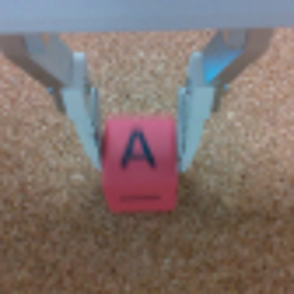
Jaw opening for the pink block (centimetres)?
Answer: Roughly 3.5 cm
